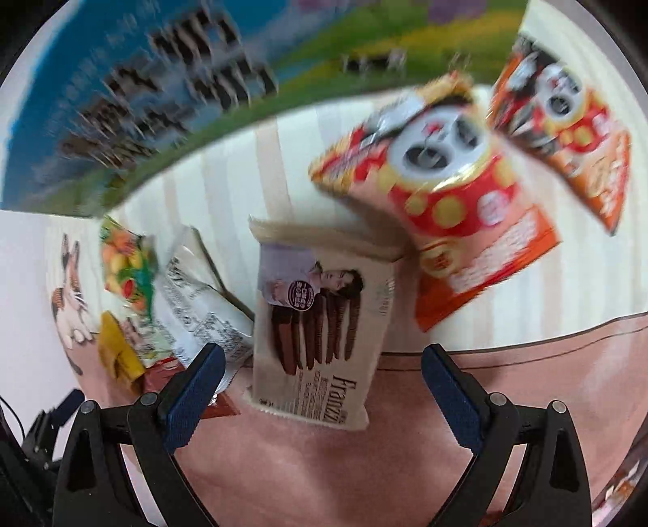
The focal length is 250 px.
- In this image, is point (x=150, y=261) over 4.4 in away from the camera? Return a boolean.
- true
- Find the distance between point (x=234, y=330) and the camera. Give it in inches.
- I'd say 5.2 in.
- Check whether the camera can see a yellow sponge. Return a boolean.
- false
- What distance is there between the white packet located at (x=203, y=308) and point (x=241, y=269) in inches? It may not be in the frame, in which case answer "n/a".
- It comes to 1.5 in.
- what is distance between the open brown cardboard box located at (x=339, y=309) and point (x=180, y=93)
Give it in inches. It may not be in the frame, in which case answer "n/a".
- n/a
